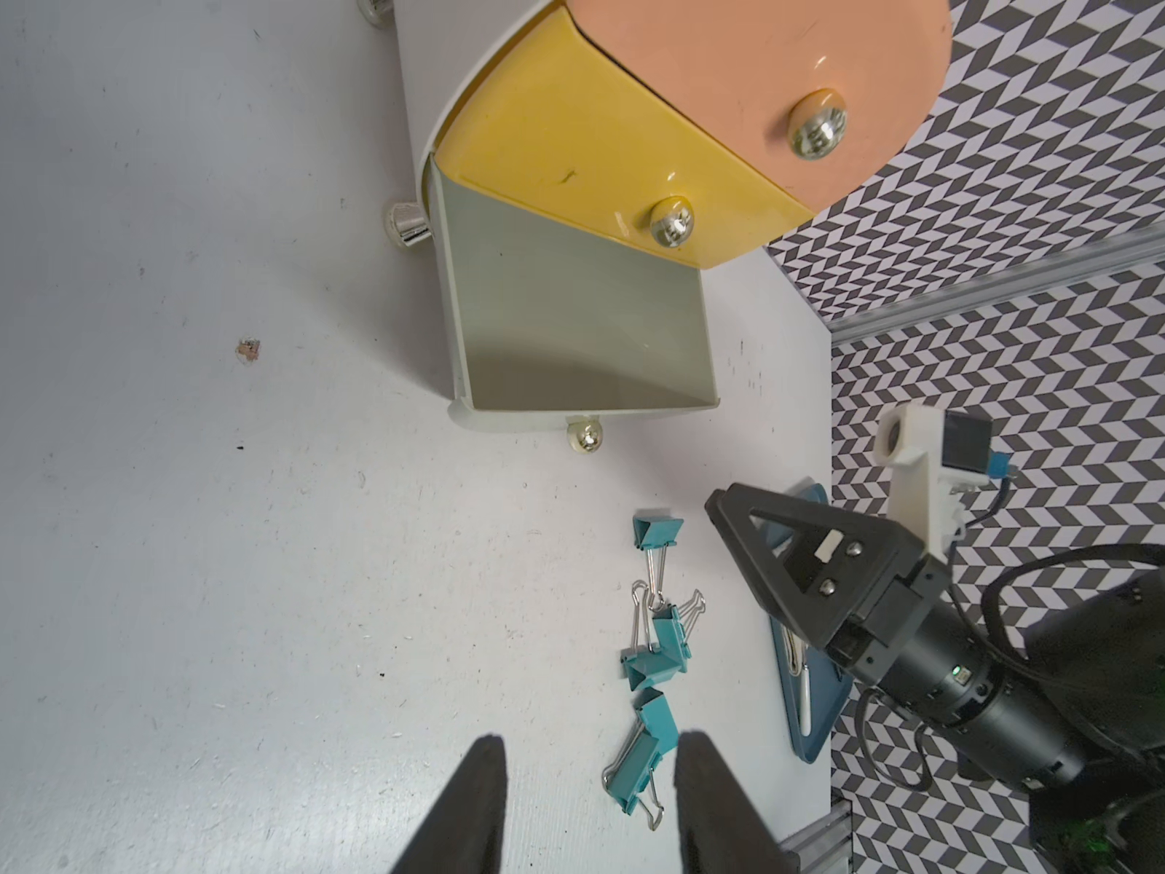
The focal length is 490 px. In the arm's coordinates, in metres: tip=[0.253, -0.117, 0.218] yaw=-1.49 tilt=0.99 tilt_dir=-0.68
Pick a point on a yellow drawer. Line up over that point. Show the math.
Yellow drawer: pixel (562, 138)
Going straight down, the gripper lands at: (264, 639)
Gap right in the image ≈ 0.050 m
Gap up in the image ≈ 0.193 m
Image right, in the arm's axes = (cos(yaw), sin(yaw)) = (cos(-1.49), sin(-1.49)) = (0.081, -0.997)
Image up, in the arm's axes = (-sin(yaw), cos(yaw)) = (0.997, 0.081)
Move = gap right × image right + gap up × image up = 0.050 × (0.081, -0.997) + 0.193 × (0.997, 0.081) = (0.196, -0.034) m
New position = tip + move = (0.253, -0.117) + (0.196, -0.034) = (0.449, -0.151) m
Length of the move = √(0.196² + (-0.034)²) = 0.199 m
Lined up to begin with (within 0.02 m)? 0.199 ≥ 0.02, so no
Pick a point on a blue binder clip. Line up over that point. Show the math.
Blue binder clip: pixel (650, 744)
Going straight down, the gripper lands at: (264, 639)
Gap right in the image ≈ 0.283 m
Gap up in the image ≈ -0.102 m
Image right, in the arm's axes = (cos(yaw), sin(yaw)) = (cos(-1.49), sin(-1.49)) = (0.081, -0.997)
Image up, in the arm's axes = (-sin(yaw), cos(yaw)) = (0.997, 0.081)
Move = gap right × image right + gap up × image up = 0.283 × (0.081, -0.997) + (-0.102) × (0.997, 0.081) = (-0.079, -0.290) m
New position = tip + move = (0.253, -0.117) + (-0.079, -0.290) = (0.174, -0.407) m
Length of the move = √((-0.079)² + (-0.290)²) = 0.301 m
Lined up to begin with (within 0.02 m)? 0.301 ≥ 0.02, so no
